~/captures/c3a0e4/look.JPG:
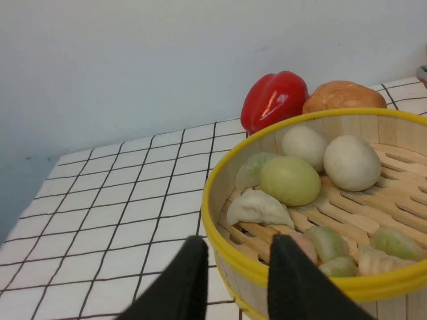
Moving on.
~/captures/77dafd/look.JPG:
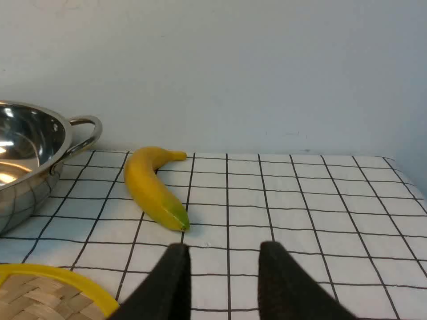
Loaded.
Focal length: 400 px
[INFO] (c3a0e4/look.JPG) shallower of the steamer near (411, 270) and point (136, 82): the steamer near (411, 270)
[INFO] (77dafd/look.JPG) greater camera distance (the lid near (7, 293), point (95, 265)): point (95, 265)
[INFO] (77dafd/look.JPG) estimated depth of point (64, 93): 22 inches
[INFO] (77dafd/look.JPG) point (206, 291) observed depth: 14 inches
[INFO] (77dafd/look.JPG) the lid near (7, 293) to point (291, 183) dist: 14 inches
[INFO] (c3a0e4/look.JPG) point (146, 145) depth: 23 inches
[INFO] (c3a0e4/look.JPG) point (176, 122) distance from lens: 23 inches
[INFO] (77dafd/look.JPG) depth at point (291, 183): 21 inches
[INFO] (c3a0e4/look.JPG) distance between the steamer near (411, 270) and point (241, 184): 7 inches
